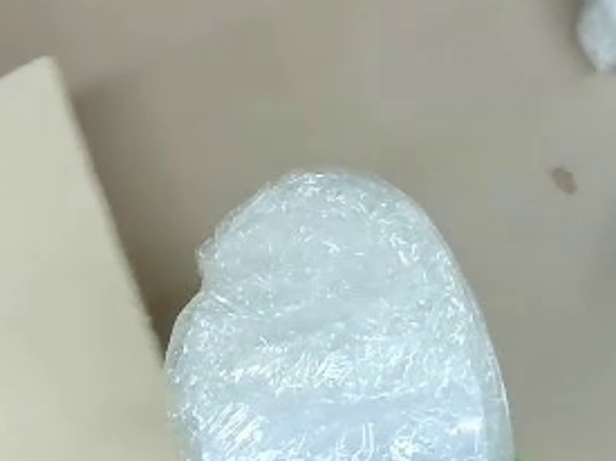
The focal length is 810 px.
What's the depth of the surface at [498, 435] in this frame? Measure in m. 0.122 metres
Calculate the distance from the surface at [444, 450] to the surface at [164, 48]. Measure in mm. 378 millimetres
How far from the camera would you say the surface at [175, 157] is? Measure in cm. 45.3 centimetres
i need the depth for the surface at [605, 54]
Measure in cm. 40.2 centimetres
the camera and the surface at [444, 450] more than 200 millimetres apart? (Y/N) N
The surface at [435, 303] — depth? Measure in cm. 12.3 centimetres
